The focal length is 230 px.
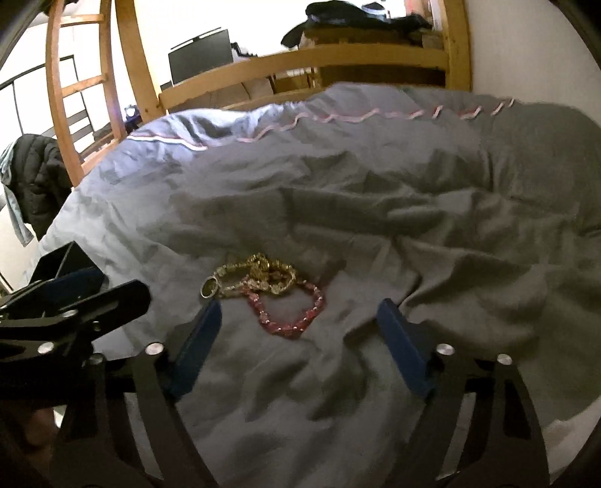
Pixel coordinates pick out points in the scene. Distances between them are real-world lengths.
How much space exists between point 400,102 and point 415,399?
47.3cm

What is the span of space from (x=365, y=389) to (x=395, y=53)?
32.47 inches

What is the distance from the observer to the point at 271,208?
0.204 m

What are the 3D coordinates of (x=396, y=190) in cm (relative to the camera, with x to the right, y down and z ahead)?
(9.6, -5.3, 21.5)

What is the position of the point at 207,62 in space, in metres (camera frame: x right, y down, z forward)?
(-0.693, -1.343, 1.238)

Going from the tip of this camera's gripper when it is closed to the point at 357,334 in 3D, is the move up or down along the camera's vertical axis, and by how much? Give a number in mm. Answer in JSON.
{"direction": "down", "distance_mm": 19}

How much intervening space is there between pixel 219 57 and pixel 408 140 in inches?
67.59

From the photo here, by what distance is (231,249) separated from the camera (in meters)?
0.207

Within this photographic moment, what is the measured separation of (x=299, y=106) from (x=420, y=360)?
1.593ft

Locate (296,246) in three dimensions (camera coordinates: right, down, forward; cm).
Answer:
(-0.3, 0.3, 19.3)

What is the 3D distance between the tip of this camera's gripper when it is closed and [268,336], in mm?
40

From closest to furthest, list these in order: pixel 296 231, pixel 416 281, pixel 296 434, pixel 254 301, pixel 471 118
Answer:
pixel 296 434 < pixel 416 281 < pixel 254 301 < pixel 296 231 < pixel 471 118

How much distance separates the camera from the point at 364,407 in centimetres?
9.6

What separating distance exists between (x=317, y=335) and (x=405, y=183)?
0.178 metres

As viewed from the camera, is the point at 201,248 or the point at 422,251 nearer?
the point at 422,251

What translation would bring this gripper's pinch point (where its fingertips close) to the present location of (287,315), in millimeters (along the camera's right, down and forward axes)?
(-11, 16, 33)

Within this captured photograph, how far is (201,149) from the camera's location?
417 millimetres

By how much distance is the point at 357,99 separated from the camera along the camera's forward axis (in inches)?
15.20

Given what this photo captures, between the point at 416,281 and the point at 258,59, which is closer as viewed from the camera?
the point at 416,281

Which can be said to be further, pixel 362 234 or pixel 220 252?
pixel 220 252

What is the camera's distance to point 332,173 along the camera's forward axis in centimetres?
23.8

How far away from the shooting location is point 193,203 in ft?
0.765

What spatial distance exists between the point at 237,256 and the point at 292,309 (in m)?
0.074

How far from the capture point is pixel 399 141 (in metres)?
0.275

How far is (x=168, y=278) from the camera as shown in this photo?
0.195 m

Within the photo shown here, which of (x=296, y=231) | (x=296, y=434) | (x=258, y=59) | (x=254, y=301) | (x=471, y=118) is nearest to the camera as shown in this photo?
(x=296, y=434)

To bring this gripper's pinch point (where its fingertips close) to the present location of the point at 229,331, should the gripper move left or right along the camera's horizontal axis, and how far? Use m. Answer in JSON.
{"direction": "left", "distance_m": 0.051}
